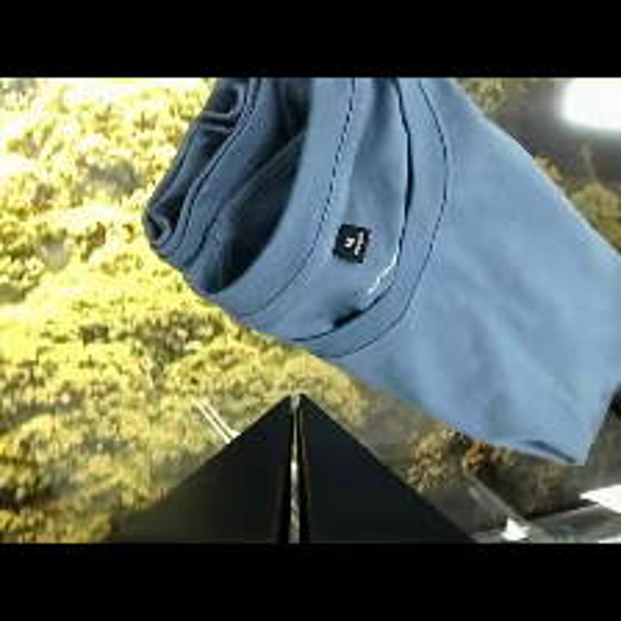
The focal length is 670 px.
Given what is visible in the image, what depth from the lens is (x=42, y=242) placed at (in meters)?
0.291

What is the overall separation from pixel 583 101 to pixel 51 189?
314 mm

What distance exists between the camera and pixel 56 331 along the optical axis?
0.305 m

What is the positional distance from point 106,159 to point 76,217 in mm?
29

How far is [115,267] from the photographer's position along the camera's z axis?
306 mm

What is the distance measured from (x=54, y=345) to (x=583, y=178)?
333 millimetres

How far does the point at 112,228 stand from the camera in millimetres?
300

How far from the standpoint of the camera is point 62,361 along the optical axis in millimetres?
310

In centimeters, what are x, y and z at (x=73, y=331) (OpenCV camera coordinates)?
(-10.0, 0.5, 30.7)

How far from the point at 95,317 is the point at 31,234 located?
47 millimetres

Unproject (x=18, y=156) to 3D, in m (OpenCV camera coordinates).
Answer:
(-0.113, -0.069, 0.278)

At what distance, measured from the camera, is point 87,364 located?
0.315m

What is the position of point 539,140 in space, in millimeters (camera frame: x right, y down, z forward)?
(150, -109, 400)

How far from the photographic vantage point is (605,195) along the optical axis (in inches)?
17.05

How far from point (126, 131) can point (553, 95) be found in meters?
0.256

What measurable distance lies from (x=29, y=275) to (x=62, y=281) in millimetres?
14

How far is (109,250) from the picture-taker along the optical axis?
0.994 feet

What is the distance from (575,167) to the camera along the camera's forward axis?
1.370ft
